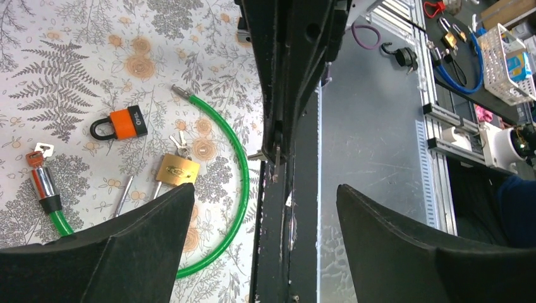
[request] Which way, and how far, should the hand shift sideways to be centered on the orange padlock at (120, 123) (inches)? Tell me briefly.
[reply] Probably 8.4 in left.
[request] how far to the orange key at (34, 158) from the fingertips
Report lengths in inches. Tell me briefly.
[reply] Looks like 14.1 in.
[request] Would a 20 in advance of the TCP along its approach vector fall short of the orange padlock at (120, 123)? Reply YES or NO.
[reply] NO
